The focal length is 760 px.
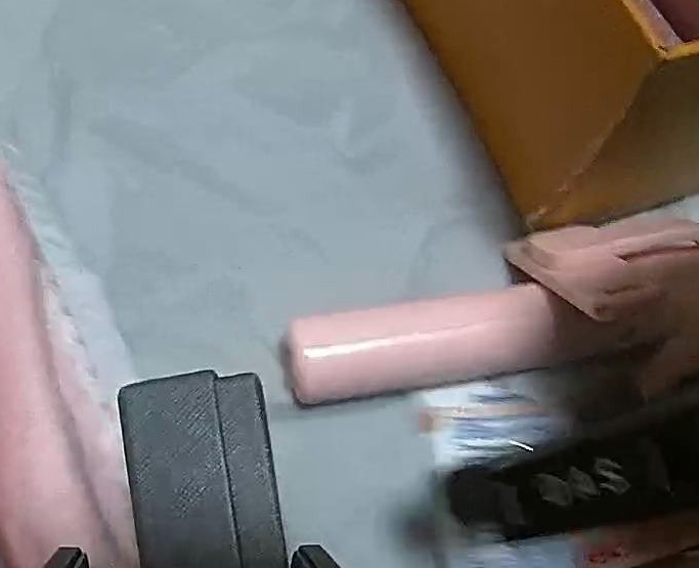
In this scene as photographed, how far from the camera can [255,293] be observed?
265mm

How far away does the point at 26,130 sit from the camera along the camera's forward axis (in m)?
0.27

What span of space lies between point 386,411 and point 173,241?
9.7 centimetres

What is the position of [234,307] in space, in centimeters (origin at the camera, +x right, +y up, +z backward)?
(-3.9, -0.8, -26.2)

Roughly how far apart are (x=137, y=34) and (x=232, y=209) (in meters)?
0.09

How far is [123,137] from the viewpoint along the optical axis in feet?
0.92

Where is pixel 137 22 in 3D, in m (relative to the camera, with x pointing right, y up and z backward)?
(-0.085, 0.113, -0.303)

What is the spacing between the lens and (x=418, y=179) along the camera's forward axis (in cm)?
28.2

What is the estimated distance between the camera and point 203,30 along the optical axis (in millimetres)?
305

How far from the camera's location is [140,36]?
300 millimetres

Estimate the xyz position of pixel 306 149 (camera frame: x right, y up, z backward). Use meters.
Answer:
(-0.015, 0.051, -0.289)

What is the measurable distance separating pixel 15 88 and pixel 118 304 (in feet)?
0.34

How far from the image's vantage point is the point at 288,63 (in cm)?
30.2

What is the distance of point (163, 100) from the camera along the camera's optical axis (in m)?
0.29

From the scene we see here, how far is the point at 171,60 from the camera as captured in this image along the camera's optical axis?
11.72 inches
